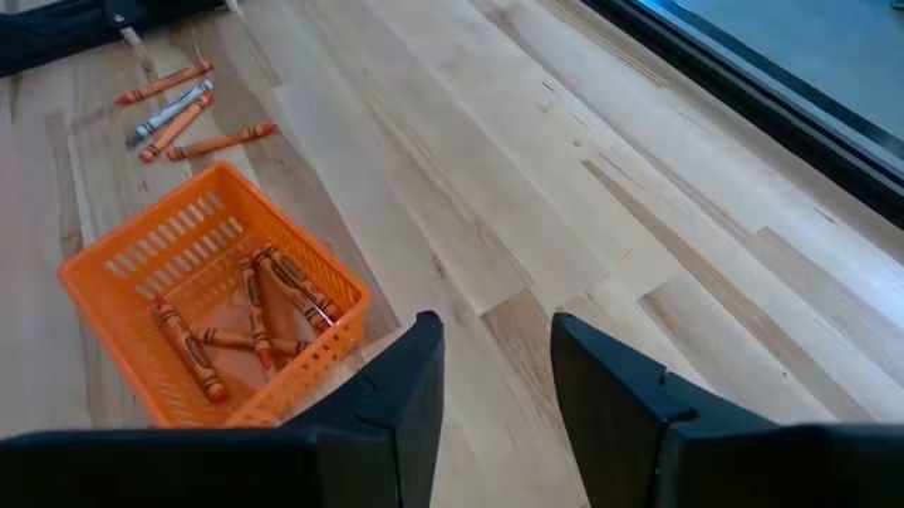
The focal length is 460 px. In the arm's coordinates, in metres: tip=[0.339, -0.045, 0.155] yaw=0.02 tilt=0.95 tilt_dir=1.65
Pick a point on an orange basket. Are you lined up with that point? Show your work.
Orange basket: at (134, 254)
Where the gripper would land, going straight down: (507, 458)
Gap right in the image: about -0.223 m
Gap up in the image: about 0.110 m
Image right, in the arm's axes = (cos(yaw), sin(yaw)) = (cos(0.02), sin(0.02)) = (1.000, 0.020)
Image up, in the arm's axes = (-sin(yaw), cos(yaw)) = (-0.020, 1.000)
Move = gap right * image right + gap up * image up = -0.223 * (1.000, 0.020) + 0.110 * (-0.020, 1.000) = (-0.225, 0.106) m
Goal = tip + move = (0.339, -0.045) + (-0.225, 0.106) = (0.114, 0.061) m
Length of the move = sqrt((-0.225)^2 + 0.106^2) = 0.249 m
Lined up (within 0.02 m)? 0.249 >= 0.02, so no
